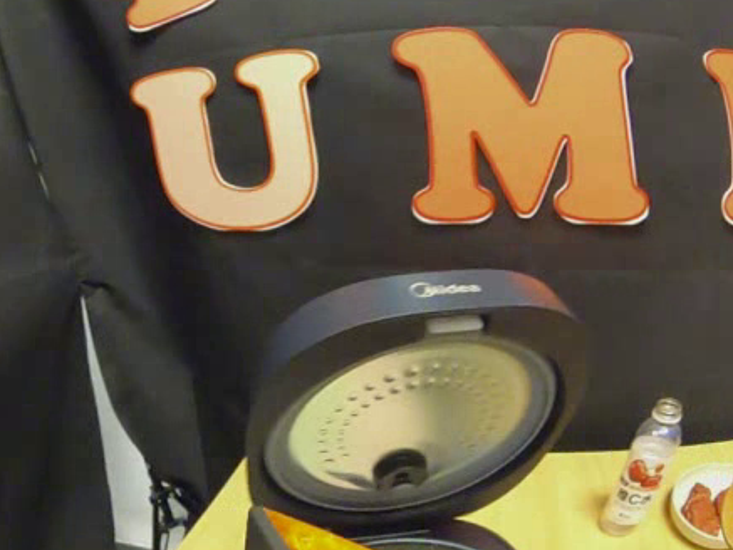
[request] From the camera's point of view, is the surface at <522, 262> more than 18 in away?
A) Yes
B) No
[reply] A) Yes
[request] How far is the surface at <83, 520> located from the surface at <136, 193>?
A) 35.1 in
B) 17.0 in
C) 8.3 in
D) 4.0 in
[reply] A) 35.1 in
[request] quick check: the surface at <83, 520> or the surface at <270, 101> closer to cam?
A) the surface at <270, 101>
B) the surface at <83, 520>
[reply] A) the surface at <270, 101>
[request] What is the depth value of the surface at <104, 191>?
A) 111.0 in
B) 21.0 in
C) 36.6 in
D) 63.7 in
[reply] C) 36.6 in
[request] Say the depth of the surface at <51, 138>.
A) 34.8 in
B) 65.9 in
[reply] A) 34.8 in
